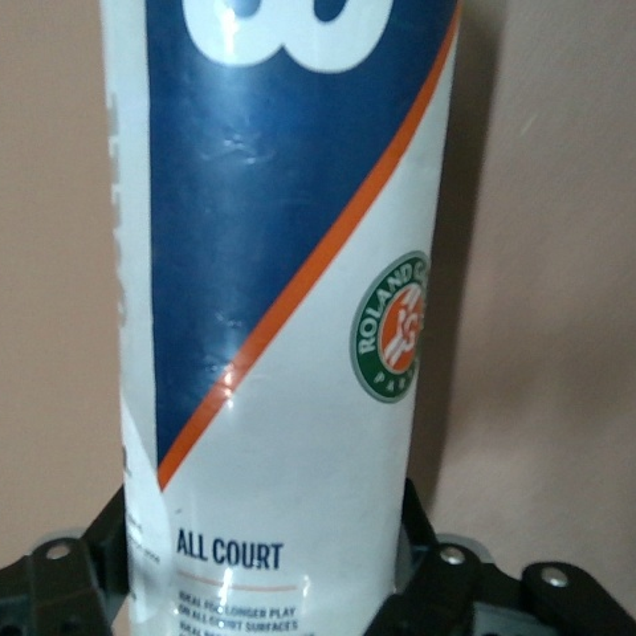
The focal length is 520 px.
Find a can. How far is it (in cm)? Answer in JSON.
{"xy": [270, 265], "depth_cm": 8.9}
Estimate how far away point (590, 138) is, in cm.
13.0
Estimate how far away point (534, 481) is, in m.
0.154
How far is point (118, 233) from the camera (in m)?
0.101
